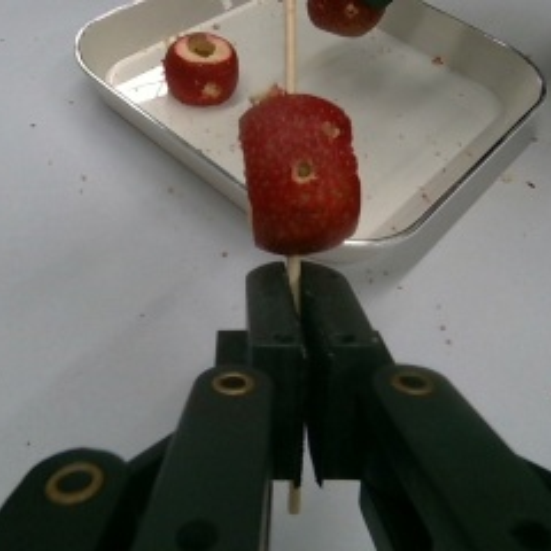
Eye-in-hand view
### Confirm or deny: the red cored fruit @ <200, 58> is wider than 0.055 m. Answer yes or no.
No

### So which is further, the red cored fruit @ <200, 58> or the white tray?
The white tray

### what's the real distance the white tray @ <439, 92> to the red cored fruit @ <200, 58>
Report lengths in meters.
0.108 m

